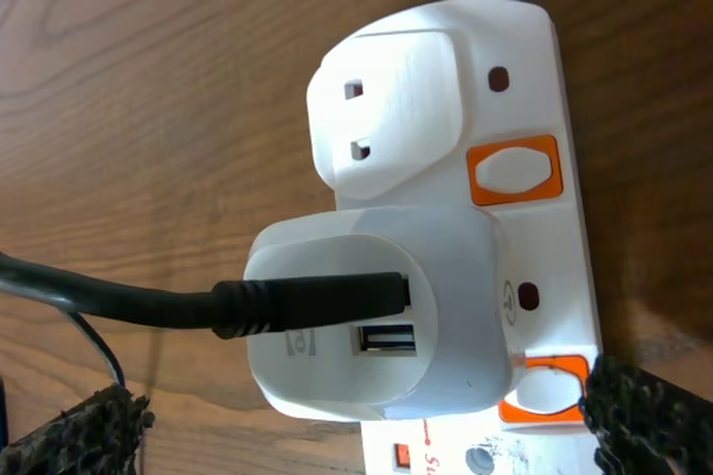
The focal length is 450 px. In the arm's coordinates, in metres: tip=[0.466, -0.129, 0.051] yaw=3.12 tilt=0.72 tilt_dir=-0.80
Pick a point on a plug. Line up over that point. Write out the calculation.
Plug: at (420, 363)
Where the gripper would land: (348, 410)
Offset right in the image ~ 0.017 m
Offset up in the image ~ 0.012 m
Image right, in the arm's axes = (cos(yaw), sin(yaw)) = (cos(3.12), sin(3.12)) = (-1.000, 0.022)
Image up, in the arm's axes = (-sin(yaw), cos(yaw)) = (-0.022, -1.000)
Move = offset right * image right + offset up * image up = 0.017 * (-1.000, 0.022) + 0.012 * (-0.022, -1.000) = (-0.017, -0.012) m
New position = tip + move = (0.466, -0.129) + (-0.017, -0.012) = (0.449, -0.141) m
Distance to move = sqrt((-0.017)**2 + (-0.012)**2) = 0.021 m
Lined up before moving (within 0.02 m)? 0.021 >= 0.02, so no
